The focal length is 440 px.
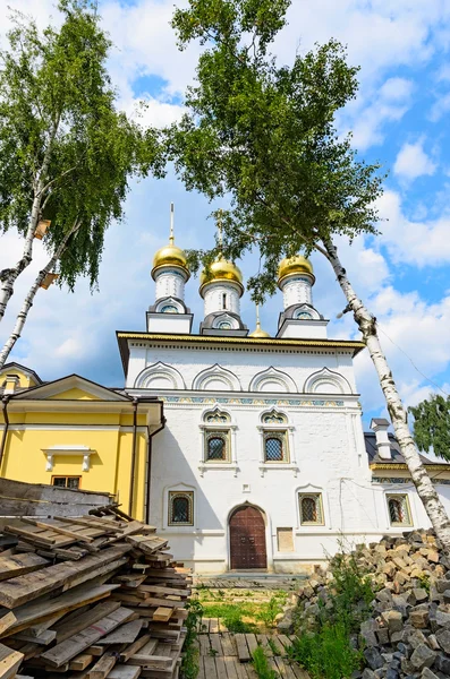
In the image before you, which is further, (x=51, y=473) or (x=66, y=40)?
(x=51, y=473)

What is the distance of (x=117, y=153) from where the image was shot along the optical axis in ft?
31.6

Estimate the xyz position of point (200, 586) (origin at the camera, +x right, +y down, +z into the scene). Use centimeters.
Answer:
(-58, 580, 1041)

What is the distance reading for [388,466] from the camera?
49.2ft

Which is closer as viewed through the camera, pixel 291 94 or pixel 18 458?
pixel 291 94

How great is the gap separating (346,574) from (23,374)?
45.1ft

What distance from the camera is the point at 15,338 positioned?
27.8ft

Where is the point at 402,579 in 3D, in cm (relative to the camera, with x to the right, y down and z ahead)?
(227, 308, 568)

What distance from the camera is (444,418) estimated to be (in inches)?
1187

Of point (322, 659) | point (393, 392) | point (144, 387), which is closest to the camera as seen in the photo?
point (322, 659)

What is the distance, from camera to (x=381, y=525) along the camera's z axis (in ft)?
47.4

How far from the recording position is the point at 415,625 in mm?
4688

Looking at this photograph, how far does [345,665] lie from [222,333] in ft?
49.7

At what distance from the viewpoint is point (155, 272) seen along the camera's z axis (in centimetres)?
2081

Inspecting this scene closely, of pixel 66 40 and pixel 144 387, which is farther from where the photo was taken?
pixel 144 387

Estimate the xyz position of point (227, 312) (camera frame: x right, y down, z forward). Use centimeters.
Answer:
(10, -120, 2011)

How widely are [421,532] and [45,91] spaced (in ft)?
36.6

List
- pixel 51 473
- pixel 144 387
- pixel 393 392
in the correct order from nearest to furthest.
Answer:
pixel 393 392, pixel 51 473, pixel 144 387

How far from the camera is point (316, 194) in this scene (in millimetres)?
9125

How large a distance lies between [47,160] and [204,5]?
184 inches

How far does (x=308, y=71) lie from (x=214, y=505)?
12.0 meters

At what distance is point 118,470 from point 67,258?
5.72 metres

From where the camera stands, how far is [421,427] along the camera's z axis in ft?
101
